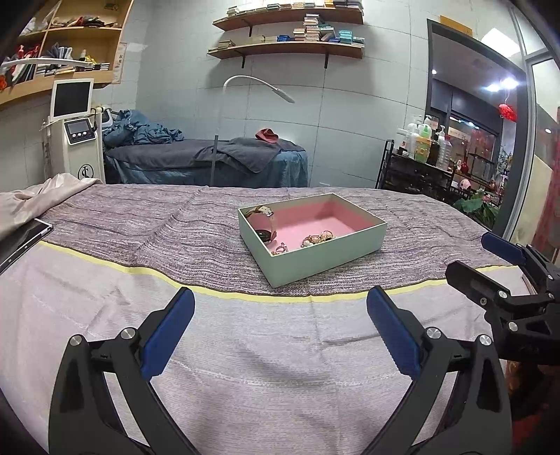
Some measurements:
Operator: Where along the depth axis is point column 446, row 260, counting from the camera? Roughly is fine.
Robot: 1 foot
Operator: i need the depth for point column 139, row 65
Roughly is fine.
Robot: 6 feet
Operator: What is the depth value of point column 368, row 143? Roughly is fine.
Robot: 4 feet
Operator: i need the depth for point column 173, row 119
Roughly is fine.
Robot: 6 feet
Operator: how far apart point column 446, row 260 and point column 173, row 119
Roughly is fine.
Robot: 8 feet
